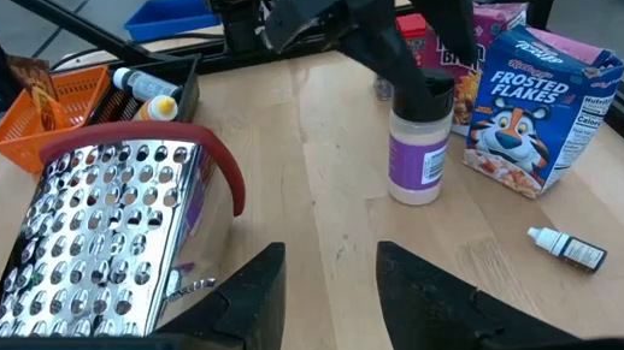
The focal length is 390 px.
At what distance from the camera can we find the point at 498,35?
13.12 inches

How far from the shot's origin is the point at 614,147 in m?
0.380

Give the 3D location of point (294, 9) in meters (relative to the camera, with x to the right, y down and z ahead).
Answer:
(-0.010, -0.089, 0.211)

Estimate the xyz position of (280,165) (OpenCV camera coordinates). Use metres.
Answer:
(-0.035, -0.010, 0.421)

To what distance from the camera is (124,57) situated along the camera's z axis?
562 mm

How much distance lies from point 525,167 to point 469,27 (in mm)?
133

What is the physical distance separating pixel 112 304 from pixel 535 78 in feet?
1.050

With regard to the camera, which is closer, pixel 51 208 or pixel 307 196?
pixel 51 208

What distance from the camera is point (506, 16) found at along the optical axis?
328 millimetres

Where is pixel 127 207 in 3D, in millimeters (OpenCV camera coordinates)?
(-118, 21, 240)

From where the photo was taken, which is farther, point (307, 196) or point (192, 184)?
point (307, 196)

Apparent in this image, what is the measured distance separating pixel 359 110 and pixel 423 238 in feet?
0.670

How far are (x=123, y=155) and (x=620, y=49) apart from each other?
2620 mm

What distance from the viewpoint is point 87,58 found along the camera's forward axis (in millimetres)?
666

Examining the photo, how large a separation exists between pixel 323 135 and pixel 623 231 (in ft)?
0.934

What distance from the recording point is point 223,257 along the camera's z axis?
33.3cm

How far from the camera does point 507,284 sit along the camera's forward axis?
292 millimetres

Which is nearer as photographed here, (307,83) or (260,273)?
(260,273)

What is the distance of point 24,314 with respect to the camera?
0.676 feet

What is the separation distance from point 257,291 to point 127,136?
0.786ft

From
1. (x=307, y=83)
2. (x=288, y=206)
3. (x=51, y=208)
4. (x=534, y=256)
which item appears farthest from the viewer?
(x=307, y=83)

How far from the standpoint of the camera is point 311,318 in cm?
28.7

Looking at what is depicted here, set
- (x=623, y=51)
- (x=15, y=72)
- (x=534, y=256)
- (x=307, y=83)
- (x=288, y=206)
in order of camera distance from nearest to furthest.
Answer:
1. (x=534, y=256)
2. (x=288, y=206)
3. (x=15, y=72)
4. (x=307, y=83)
5. (x=623, y=51)
